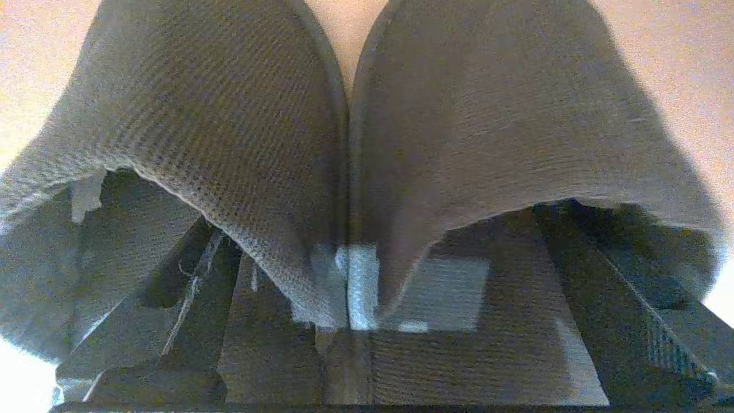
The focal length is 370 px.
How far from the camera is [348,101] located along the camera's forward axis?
146mm

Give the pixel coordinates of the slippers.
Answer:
(229, 114)

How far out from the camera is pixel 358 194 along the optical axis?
123 mm

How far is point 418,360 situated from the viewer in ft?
0.383

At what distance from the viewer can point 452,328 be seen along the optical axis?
0.395ft

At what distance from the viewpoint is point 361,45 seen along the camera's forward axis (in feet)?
0.508

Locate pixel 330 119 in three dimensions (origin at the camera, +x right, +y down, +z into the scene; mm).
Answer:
(-13, -31, 129)

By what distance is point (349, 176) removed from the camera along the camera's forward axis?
0.128m

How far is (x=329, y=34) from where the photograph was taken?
0.156 metres

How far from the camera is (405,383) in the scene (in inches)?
4.53

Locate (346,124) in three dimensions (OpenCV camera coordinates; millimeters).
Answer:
(-8, -31, 138)
